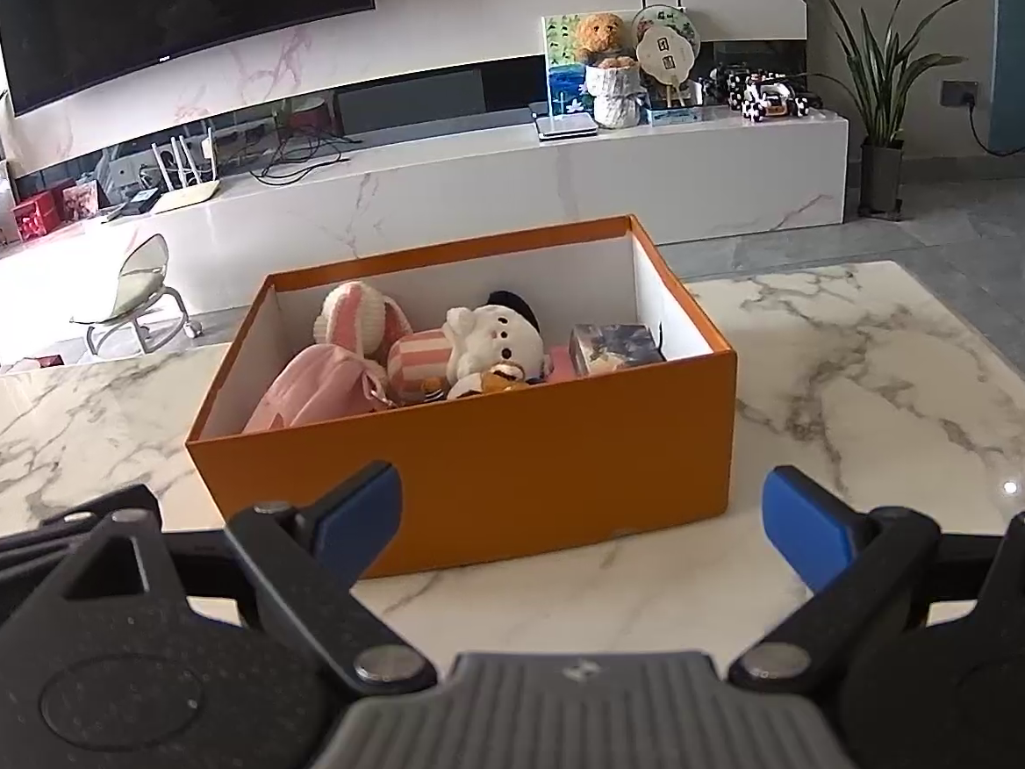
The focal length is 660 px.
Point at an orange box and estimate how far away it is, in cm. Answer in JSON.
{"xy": [510, 472], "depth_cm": 32.9}
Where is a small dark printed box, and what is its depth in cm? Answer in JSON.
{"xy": [612, 343], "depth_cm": 46.2}
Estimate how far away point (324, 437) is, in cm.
29.9
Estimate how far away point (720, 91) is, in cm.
175.1
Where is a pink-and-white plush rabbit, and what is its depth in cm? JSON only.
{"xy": [359, 318], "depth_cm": 44.1}
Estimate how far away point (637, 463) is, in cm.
34.2
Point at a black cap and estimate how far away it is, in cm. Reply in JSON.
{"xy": [517, 305], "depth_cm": 49.4}
